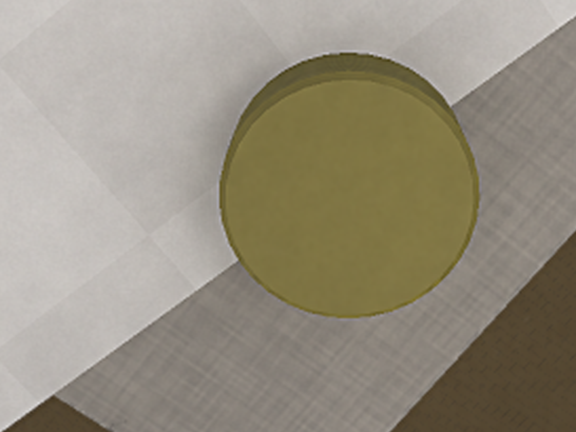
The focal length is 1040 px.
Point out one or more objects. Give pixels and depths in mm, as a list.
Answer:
- cylinder (349, 186): 212 mm

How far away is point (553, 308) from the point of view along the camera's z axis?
1.145m

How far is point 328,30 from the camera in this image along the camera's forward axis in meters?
0.224

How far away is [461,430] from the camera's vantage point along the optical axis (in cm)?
120.1

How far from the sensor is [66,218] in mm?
241

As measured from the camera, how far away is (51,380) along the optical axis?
255 mm

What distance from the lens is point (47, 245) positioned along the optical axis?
243 mm
